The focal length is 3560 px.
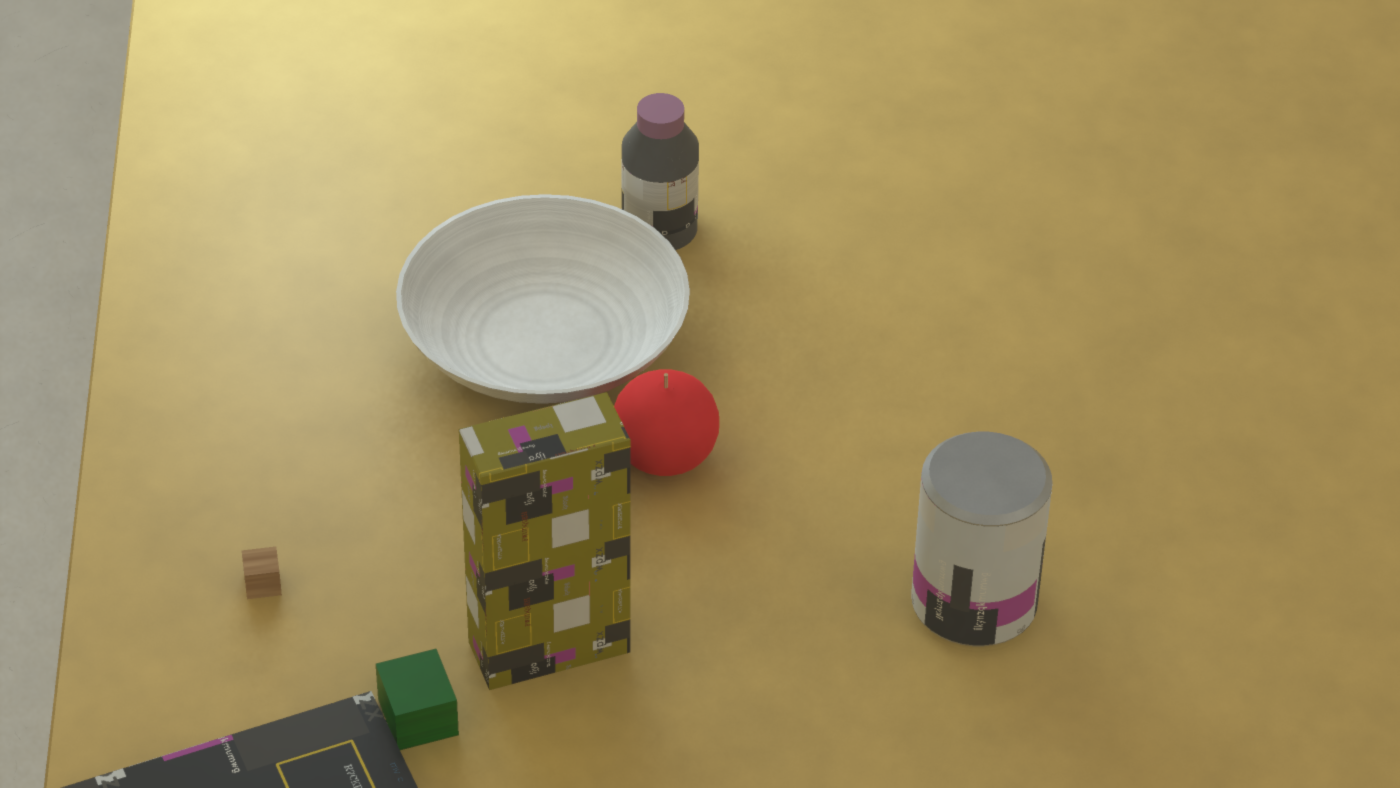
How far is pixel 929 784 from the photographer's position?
78.45 inches

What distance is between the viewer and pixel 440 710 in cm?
199.3

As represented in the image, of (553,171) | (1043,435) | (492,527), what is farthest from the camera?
(553,171)

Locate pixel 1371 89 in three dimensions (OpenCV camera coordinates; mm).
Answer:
(459, -208, 2434)

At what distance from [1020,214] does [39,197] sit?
1305 mm

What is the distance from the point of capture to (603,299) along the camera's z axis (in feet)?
7.432

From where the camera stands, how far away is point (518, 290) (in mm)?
2271

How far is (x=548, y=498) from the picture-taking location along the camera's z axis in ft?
6.379

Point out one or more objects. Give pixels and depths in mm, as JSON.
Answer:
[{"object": "block", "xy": [261, 572], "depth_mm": 2072}, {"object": "can", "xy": [980, 538], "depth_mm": 1998}]

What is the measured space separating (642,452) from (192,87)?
1.603 ft

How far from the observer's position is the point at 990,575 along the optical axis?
201.9 cm

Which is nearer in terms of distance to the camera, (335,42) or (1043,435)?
(1043,435)

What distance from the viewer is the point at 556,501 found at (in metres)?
1.948

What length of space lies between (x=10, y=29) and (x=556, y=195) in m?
1.393

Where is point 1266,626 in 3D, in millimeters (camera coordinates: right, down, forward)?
(331, 136, 2081)

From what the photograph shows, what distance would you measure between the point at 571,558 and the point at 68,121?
1.573 metres

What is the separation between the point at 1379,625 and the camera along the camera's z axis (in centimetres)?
208.3
